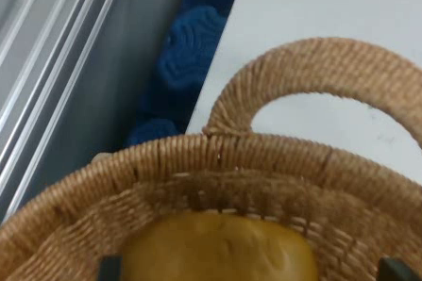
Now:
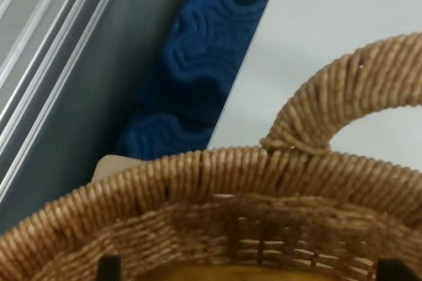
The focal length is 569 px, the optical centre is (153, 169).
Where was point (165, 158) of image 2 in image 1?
[132, 147]
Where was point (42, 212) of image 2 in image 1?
[43, 194]
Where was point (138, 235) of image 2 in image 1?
[120, 210]
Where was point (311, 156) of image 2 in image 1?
[238, 137]
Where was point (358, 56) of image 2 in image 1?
[259, 60]
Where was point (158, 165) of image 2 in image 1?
[126, 153]
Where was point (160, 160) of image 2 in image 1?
[128, 149]
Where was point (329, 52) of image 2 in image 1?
hidden
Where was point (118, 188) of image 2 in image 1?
[98, 172]
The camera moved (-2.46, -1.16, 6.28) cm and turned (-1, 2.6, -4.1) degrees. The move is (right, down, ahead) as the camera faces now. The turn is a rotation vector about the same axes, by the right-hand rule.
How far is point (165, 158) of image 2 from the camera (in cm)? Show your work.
In image 1: (132, 147)
Lens distortion: small
Corrected for the turn = (132, 147) rotated by (1, -2.6, 4.1) degrees = (108, 135)
Shift in x = 108 − 165 = -57 px
Pixels from centre = 108 − 153 = -45 px
Depth = (focal length × move right − pixels from centre × move ahead) ÷ shift = (569 × (-2.46) − (-45) × 6.28) ÷ (-57) = (-1399.74 − (-282.6)) ÷ (-57) = -1117.14 ÷ (-57) = 19.6 cm
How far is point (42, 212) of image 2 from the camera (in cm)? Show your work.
In image 1: (43, 194)
Lens distortion: small
Corrected for the turn = (43, 194) rotated by (1, -2.6, 4.1) degrees = (15, 175)
Shift in y = 175 − 212 = -37 px
Pixels from centre = 175 − 169 = 6 px
Depth = (focal length × move down − pixels from centre × move ahead) ÷ shift = (569 × (-1.16) − 6 × 6.28) ÷ (-37) = (-660.04 − 37.68) ÷ (-37) = -697.72 ÷ (-37) = 18.9 cm
